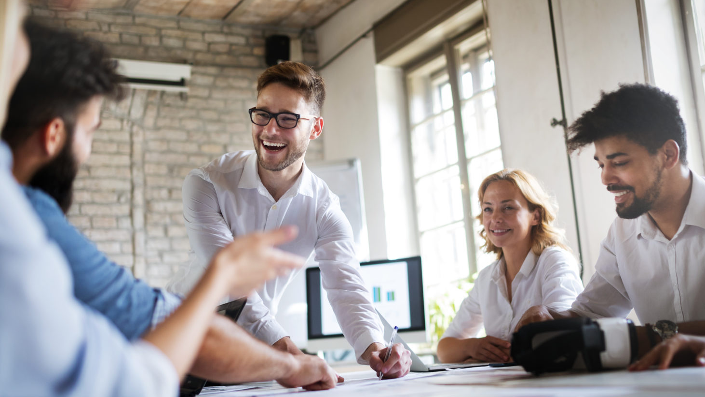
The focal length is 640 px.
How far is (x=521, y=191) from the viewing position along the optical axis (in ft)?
9.00

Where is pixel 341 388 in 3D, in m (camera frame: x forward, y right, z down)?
(1.49, -0.03, 0.44)

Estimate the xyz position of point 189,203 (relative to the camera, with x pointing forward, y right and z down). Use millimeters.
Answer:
(2239, -566, 18)

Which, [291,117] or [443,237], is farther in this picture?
[443,237]

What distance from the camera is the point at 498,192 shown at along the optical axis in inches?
109

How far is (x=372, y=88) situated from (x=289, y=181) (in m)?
3.20

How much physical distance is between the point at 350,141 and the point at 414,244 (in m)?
1.12

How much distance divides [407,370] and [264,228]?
2.73ft

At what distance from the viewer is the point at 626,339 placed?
1.36m

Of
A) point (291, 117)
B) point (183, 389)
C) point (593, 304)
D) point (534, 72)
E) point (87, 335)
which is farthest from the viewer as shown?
point (534, 72)

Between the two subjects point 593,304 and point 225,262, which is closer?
point 225,262

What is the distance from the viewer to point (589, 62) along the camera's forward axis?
3.52m

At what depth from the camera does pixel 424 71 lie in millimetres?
5453

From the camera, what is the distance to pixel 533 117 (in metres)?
3.94

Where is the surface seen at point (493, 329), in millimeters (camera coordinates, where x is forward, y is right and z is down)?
(2611, 569, 530)

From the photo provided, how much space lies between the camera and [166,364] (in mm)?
687

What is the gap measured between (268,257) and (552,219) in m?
2.19

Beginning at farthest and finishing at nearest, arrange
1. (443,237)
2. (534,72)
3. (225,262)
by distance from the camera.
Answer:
(443,237), (534,72), (225,262)

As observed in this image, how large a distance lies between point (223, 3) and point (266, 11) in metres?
0.41

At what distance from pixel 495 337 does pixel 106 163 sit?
4.16m

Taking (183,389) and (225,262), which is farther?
(183,389)

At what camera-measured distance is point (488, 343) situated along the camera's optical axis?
7.39 ft

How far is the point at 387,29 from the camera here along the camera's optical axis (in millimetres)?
5264
